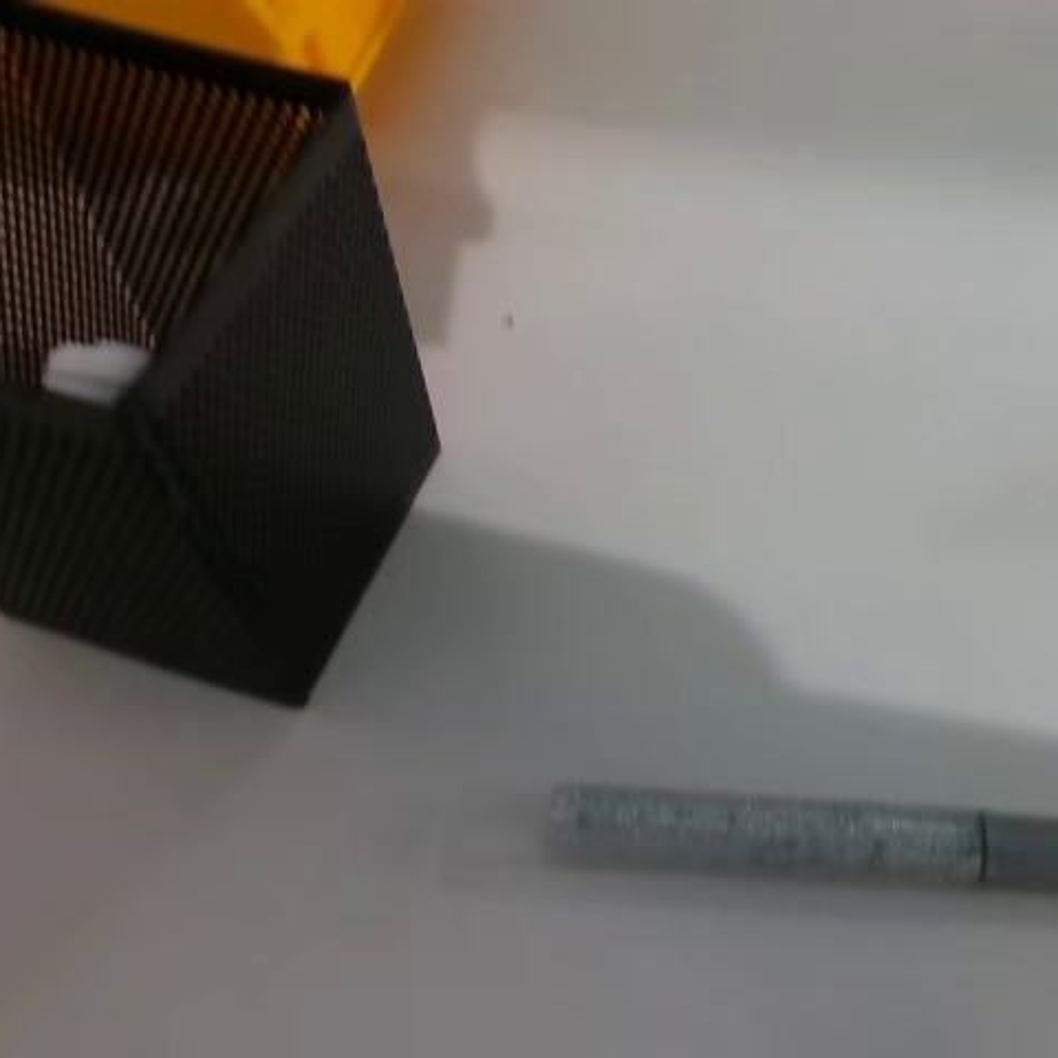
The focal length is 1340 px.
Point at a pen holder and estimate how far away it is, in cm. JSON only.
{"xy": [199, 527], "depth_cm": 21.2}
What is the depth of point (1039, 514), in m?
0.307
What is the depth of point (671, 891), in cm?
25.9
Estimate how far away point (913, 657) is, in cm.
28.7
